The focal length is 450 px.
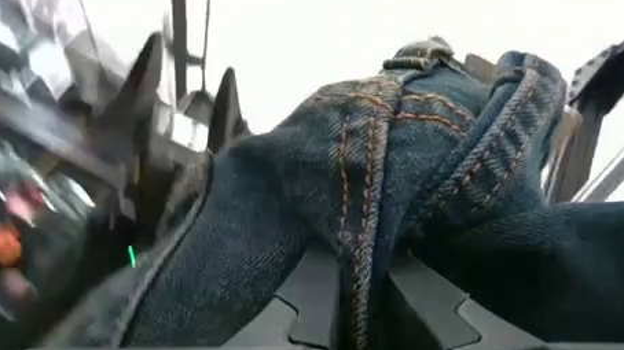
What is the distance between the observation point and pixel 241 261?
102 mm

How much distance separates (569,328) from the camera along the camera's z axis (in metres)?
0.10

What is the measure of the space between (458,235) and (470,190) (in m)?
0.01

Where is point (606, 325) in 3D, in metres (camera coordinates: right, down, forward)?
(0.069, 0.035, 0.101)

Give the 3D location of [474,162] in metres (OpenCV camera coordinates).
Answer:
(0.034, -0.003, 0.094)

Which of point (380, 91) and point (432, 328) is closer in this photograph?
point (432, 328)

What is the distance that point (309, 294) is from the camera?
75mm

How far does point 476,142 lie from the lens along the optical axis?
9.7 cm

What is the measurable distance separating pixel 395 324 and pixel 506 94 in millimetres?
61

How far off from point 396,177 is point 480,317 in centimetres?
3.5

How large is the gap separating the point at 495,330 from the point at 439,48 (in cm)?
7.7

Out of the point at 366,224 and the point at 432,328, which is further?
the point at 366,224

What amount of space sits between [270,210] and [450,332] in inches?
2.18

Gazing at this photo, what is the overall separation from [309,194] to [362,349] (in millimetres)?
36

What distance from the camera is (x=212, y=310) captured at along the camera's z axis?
9.8 cm

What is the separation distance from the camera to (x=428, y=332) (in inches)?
2.47

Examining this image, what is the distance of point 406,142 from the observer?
0.323 feet

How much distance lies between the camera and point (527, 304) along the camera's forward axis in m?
0.10

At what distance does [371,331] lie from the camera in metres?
0.08

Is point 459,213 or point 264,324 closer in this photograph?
point 264,324

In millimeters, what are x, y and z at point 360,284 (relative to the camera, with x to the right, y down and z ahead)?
(9, 21, 85)
